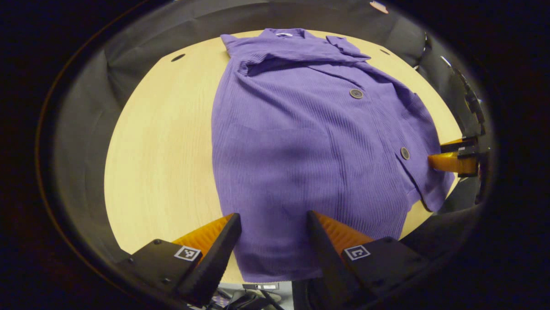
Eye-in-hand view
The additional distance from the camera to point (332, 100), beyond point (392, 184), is 2 inches.
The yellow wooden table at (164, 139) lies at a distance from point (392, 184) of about 14 inches.
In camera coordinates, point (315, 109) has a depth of 7 inches.
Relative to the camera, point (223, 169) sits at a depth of 6 inches.
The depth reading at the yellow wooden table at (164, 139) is 7 inches.
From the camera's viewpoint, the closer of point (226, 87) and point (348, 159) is point (348, 159).
